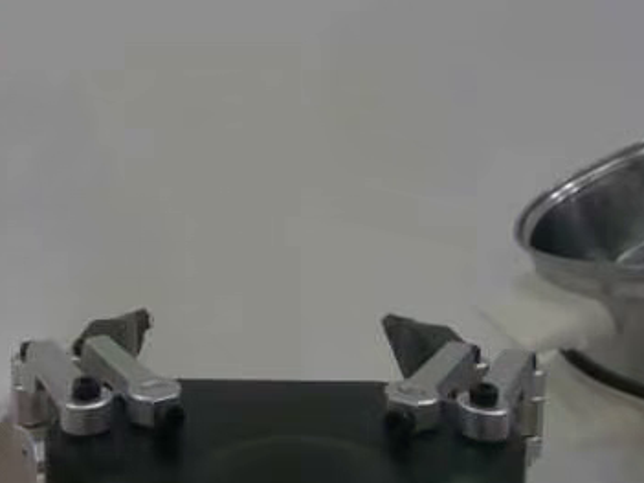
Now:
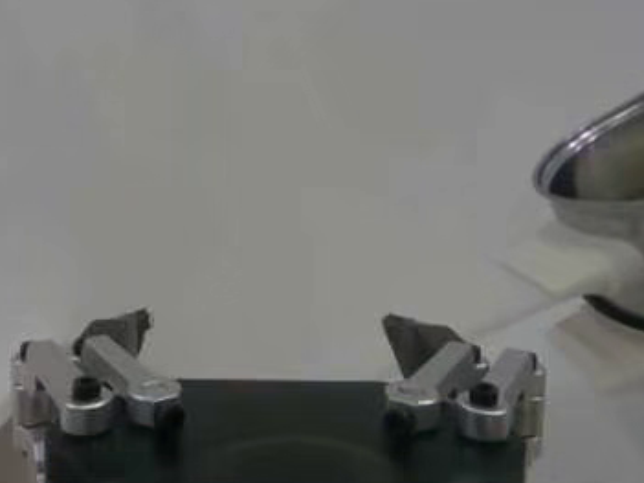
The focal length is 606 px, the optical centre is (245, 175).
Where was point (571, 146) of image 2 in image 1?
[553, 196]
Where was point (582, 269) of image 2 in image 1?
[552, 323]
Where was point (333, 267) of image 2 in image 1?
[321, 294]
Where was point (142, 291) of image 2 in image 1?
[132, 307]
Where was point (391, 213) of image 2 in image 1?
[381, 245]
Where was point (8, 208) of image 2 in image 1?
[5, 218]
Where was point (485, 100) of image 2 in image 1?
[479, 139]
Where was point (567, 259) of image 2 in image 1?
[541, 312]
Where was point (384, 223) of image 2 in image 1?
[374, 254]
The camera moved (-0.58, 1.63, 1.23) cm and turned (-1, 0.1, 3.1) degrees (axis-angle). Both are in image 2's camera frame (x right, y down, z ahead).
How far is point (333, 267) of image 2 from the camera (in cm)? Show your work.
In image 1: (321, 294)
Lens distortion: small
Without the rotation = (321, 294) rotated by (1, -0.1, -3.1) degrees = (326, 279)
Shift in y = 279 - 267 = 12 px
Pixels from centre = 279 - 175 = 104 px
Depth = (focal length × move down - pixels from centre × move ahead) / shift = (606 × 1.63 - 104 × 1.23) / 12 = (987.78 - 127.92) / 12 = 859.86 / 12 = 71.7 cm
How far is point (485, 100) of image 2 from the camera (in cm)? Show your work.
In image 1: (479, 139)
Lens distortion: small
Without the rotation = (479, 139) rotated by (1, -0.1, -3.1) degrees = (476, 116)
Shift in y = 116 - 100 = 16 px
Pixels from centre = 116 - 175 = -59 px
Depth = (focal length × move down - pixels from centre × move ahead) / shift = (606 × 1.63 - (-59) × 1.23) / 16 = (987.78 - (-72.57)) / 16 = 1060.35 / 16 = 66.3 cm
